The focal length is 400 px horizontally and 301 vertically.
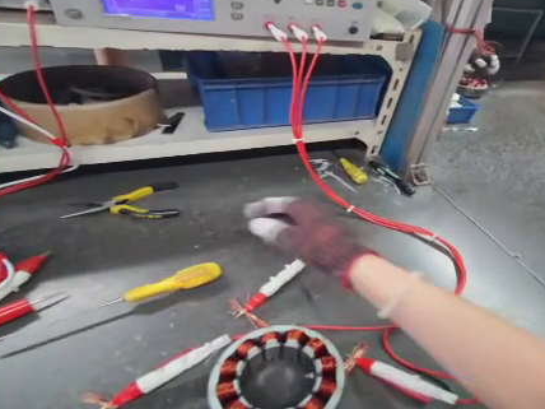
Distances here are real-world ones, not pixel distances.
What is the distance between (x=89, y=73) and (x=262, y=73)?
0.941ft

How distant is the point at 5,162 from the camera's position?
681mm

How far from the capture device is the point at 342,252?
38.5 cm

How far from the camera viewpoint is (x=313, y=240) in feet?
1.296

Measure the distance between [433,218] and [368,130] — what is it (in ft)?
0.869

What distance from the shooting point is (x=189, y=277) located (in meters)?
0.537

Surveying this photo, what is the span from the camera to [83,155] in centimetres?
67.6

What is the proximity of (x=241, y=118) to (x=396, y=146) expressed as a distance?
29.9 centimetres

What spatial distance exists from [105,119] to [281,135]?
26.1 cm

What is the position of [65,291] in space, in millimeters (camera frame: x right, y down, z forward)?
(-238, 135, 570)

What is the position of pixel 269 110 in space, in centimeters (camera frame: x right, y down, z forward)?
(-0.2, -22.0, 70.6)

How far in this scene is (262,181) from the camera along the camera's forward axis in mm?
733

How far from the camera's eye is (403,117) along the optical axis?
698mm

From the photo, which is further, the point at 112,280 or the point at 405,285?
the point at 112,280

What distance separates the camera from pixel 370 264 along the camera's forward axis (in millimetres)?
373

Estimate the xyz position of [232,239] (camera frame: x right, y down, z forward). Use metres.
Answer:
(-0.053, 0.067, 0.630)

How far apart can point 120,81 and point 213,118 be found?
0.622 ft

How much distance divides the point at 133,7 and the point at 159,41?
5.5 cm

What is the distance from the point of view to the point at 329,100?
28.23 inches
